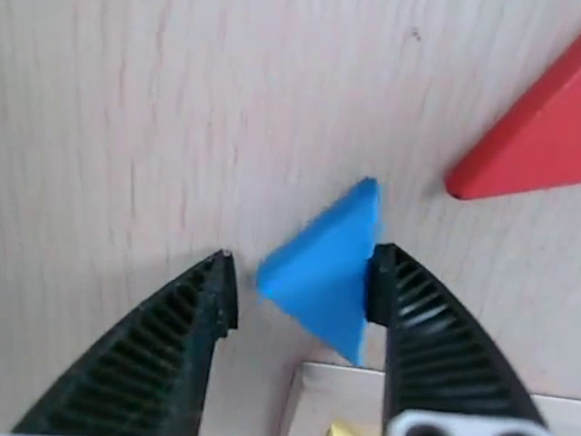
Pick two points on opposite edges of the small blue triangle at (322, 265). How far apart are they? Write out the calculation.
Actual size ≈ 2.3 cm
Edge pixels: (266, 258), (368, 272)
Apparent size = √((368 − 266)² + (272 − 258)²) = 103 px
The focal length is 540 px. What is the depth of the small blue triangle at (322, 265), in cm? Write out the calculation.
Distance = focal length × actual size / apparent size = 540 × 2.3 / 103 = 12.1 cm
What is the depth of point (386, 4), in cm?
9.8
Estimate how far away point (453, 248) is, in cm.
12.2
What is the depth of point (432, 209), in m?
0.12
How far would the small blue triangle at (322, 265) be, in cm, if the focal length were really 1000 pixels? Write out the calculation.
Distance = focal length × actual size / apparent size = 1000 × 2.3 / 103 = 22.3 cm
